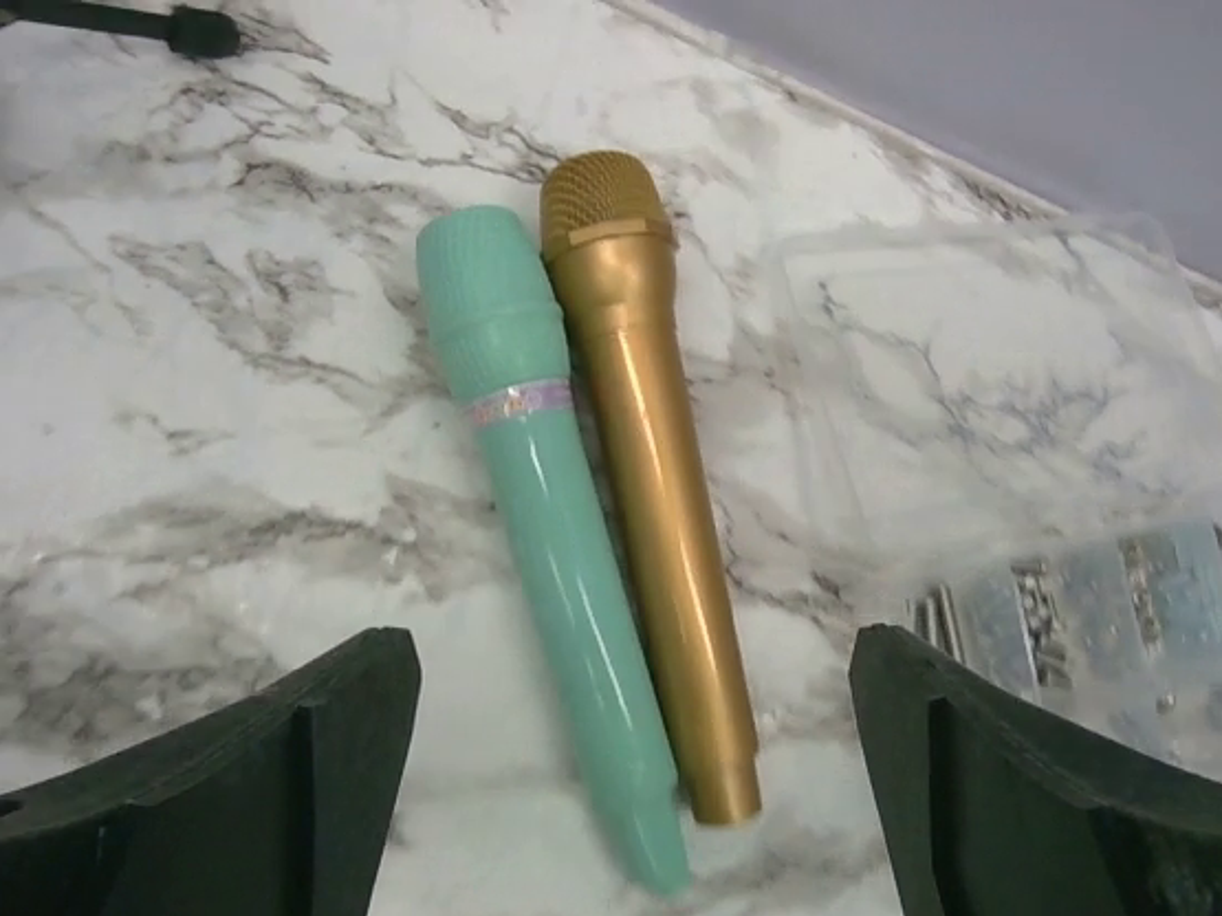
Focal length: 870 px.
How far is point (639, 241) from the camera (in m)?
0.288
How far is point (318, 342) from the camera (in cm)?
29.6
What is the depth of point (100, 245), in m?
0.280
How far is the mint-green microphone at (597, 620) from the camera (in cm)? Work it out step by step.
Physical size: about 23.3 cm
Edges: (455, 212), (688, 879)
Size in pixels = sqrt((688 - 455)^2 + (879 - 212)^2) = 707 px
Depth = focal length * physical size / size in pixels = 870 * 23.3 / 707 = 28.7 cm
